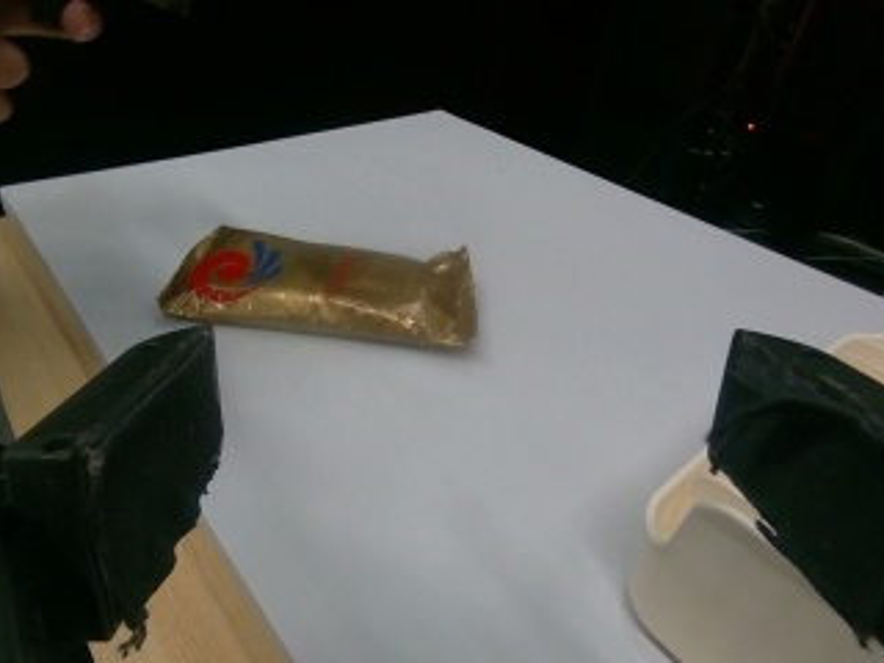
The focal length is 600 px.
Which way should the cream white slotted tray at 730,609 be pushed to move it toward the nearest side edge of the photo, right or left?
Right

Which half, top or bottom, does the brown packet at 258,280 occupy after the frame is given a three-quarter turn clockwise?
Bottom

